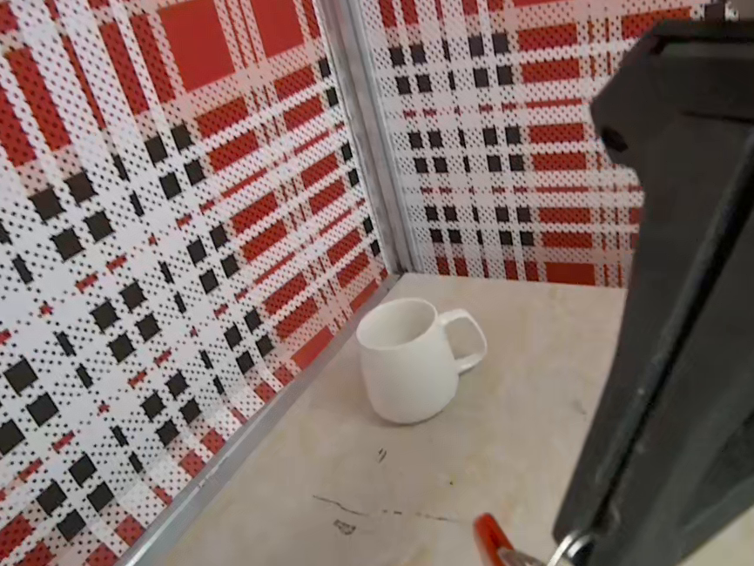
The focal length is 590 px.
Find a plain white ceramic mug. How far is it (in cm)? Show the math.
Location: (412, 366)
Edge pixels: (409, 298), (438, 411)
Apparent size = √((438 − 409)² + (411 − 298)²) = 117 px
True size ≈ 10.9 cm
Depth = focal length × true size ÷ apparent size = 590 × 10.9 ÷ 117 = 55.0 cm
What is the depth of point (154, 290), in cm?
56.1
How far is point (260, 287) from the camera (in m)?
0.680
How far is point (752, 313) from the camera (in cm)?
9.3
